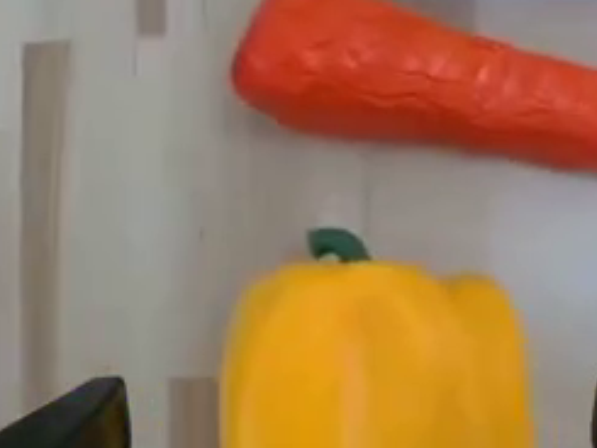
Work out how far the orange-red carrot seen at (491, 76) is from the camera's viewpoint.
20.6 cm
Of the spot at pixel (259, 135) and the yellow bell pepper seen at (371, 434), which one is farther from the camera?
the spot at pixel (259, 135)
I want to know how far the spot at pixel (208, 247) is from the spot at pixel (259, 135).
3.5 cm
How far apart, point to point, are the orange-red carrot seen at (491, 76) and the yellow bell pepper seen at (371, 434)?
10.1 cm
